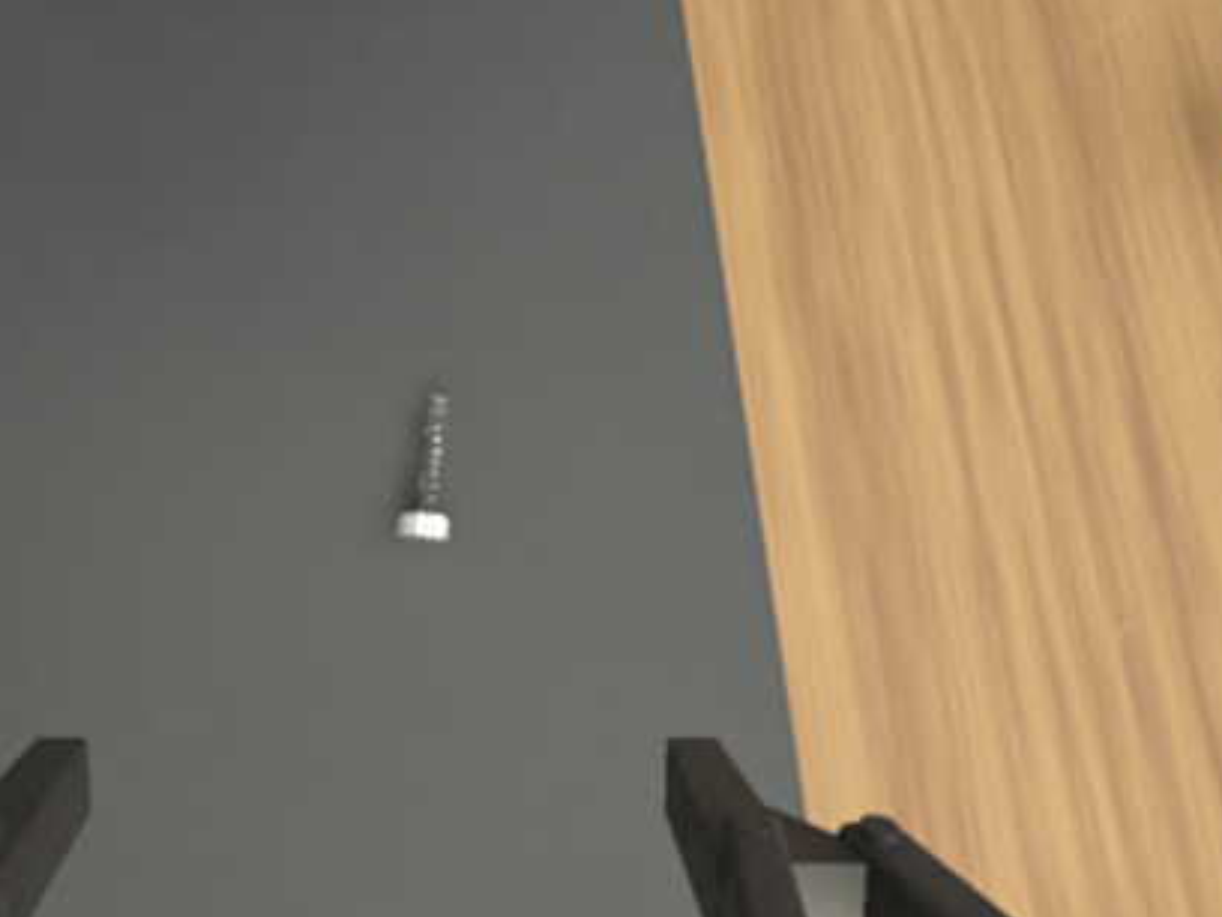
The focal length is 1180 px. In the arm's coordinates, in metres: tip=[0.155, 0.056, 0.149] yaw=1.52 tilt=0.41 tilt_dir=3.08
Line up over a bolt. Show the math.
Bolt: pixel (429, 474)
Spot straight below the gripper: (408, 727)
Gap right in the image: about 0.005 m
Gap up in the image: about 0.070 m
Image right, in the arm's axes = (cos(yaw), sin(yaw)) = (cos(1.52), sin(1.52)) = (0.051, 0.999)
Image up, in the arm's axes = (-sin(yaw), cos(yaw)) = (-0.999, 0.051)
Move = gap right * image right + gap up * image up = 0.005 * (0.051, 0.999) + 0.070 * (-0.999, 0.051) = (-0.070, 0.009) m
Goal = tip + move = (0.155, 0.056) + (-0.070, 0.009) = (0.085, 0.065) m
Distance to move = sqrt((-0.070)^2 + 0.009^2) = 0.071 m
Lined up already (within 0.02 m)? 0.071 >= 0.02, so no
